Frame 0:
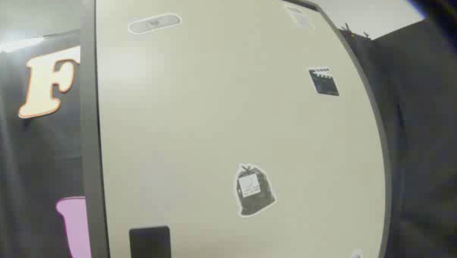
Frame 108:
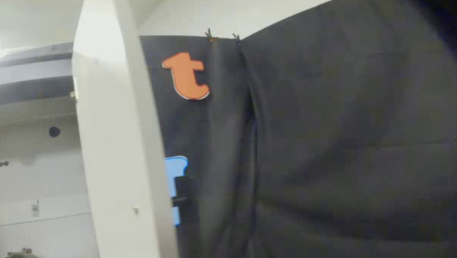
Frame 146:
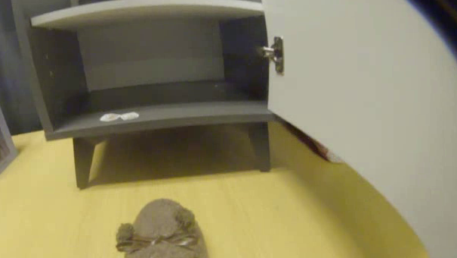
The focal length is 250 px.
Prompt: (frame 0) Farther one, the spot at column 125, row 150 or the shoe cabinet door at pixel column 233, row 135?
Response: the shoe cabinet door at pixel column 233, row 135

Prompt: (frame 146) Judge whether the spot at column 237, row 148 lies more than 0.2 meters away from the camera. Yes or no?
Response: yes

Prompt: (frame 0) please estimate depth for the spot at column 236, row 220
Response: 0.212 meters

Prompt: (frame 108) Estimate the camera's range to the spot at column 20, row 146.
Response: 0.555 meters

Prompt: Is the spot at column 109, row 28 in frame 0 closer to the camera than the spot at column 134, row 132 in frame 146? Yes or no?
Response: yes

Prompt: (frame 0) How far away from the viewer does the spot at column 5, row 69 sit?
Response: 0.710 meters

